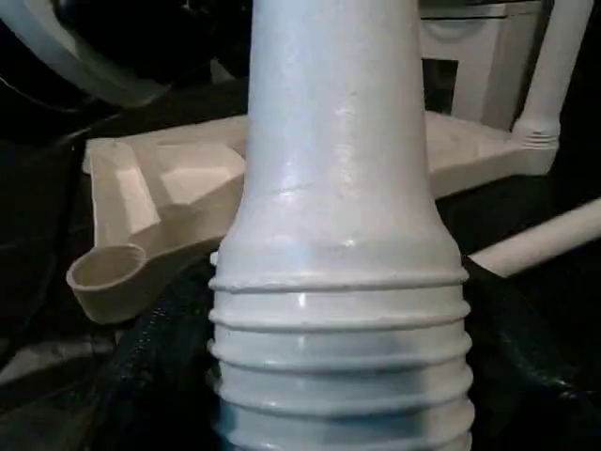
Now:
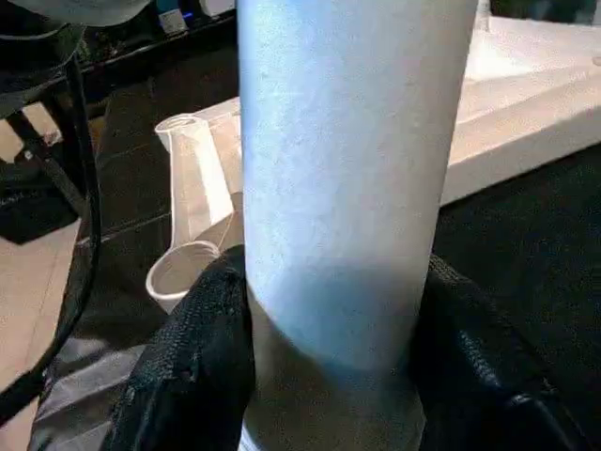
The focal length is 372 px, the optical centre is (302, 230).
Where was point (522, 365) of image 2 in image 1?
on the gripper
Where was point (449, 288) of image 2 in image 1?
on the gripper
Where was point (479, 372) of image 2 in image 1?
on the gripper
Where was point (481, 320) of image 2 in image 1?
on the gripper
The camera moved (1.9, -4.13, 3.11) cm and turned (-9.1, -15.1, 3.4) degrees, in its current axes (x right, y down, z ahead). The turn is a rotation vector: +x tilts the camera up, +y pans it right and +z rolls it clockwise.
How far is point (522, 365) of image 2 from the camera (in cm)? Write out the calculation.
Match in image 1: it moves with the camera, so can't triangulate
Estimated depth ≈ 6.4 cm
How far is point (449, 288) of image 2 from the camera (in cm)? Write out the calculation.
Match in image 1: it moves with the camera, so can't triangulate
Estimated depth ≈ 8.2 cm
